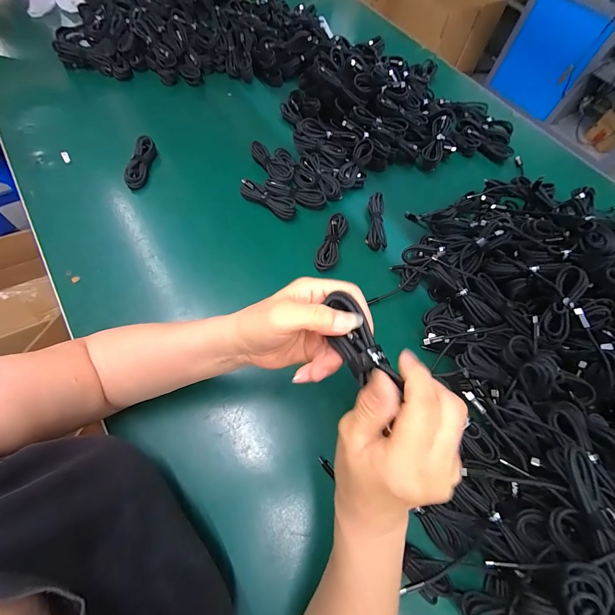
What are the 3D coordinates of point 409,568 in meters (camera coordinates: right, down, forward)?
(0.104, 0.267, 0.307)

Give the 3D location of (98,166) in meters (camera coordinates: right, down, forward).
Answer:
(-0.374, -0.253, 0.539)

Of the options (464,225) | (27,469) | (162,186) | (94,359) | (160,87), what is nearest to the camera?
(27,469)

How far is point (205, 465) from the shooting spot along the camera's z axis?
1.159 feet

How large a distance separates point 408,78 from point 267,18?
40.5 centimetres

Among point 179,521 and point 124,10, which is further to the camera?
point 124,10

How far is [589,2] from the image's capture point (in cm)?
146.0

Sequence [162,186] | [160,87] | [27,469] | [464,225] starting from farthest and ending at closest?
[160,87] > [162,186] > [464,225] > [27,469]

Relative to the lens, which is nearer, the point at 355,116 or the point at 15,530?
the point at 15,530

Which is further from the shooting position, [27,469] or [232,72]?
[232,72]

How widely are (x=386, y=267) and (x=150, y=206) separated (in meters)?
0.426

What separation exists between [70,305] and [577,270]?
27.34 inches

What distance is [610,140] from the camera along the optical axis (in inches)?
64.05

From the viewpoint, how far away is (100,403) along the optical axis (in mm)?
311

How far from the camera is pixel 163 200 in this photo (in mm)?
554

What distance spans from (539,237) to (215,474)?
1.774 feet

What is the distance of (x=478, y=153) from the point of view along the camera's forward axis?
2.088ft

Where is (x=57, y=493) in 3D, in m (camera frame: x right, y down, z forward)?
(-0.172, 0.128, 0.207)

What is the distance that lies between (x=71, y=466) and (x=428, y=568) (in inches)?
13.47

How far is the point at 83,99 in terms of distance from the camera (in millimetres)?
642

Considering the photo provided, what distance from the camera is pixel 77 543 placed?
0.197 meters

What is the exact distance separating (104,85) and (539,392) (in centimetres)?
97.9

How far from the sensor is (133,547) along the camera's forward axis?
0.227 metres
